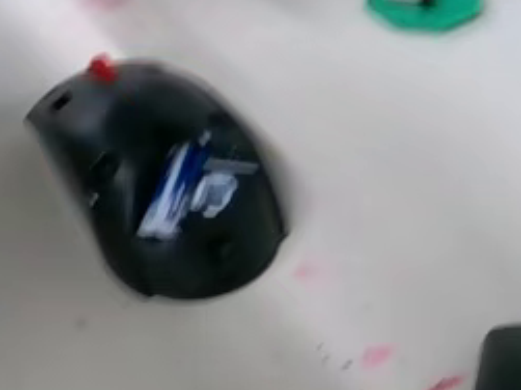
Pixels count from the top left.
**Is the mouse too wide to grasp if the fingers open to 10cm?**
no

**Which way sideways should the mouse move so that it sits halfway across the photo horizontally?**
right

